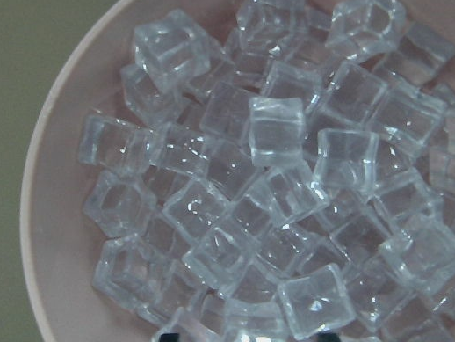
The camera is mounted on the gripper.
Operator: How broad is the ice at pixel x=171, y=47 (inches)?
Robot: Around 1.2 inches, I'd say.
